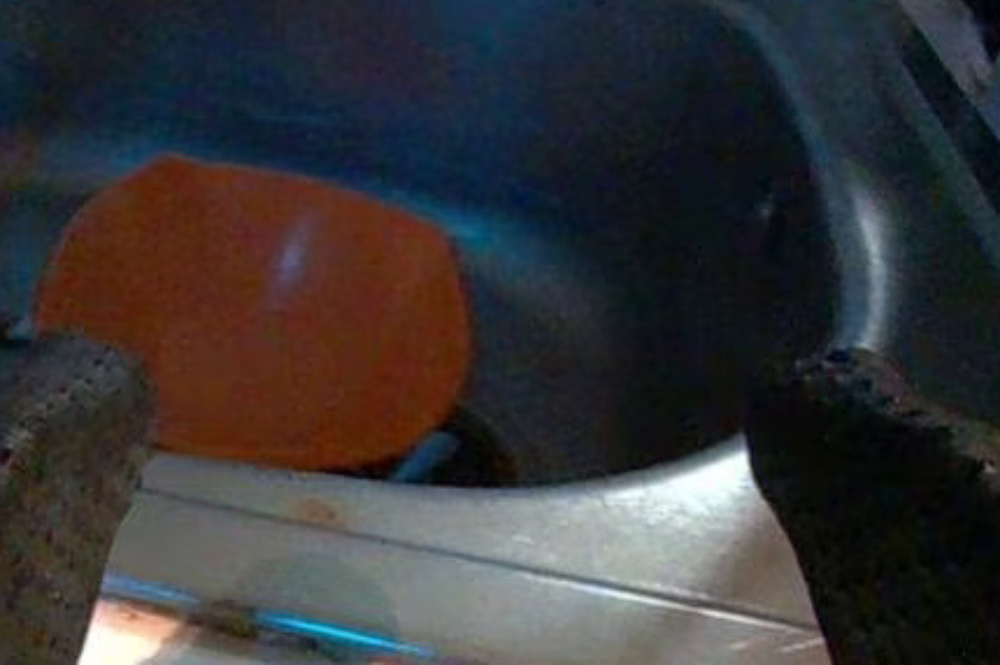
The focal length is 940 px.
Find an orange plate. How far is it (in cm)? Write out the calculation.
Position in the image: (291, 308)
Endpoints: (43, 280), (468, 351)
Apparent size = √((468 - 43)² + (351 - 280)²) = 431 px
Real size ≈ 18.9 cm
Distance from the camera = focal length × real size / apparent size = 940 × 18.9 / 431 = 41.2 cm
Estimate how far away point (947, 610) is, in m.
0.072
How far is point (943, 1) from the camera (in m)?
0.391
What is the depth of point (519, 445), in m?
0.442
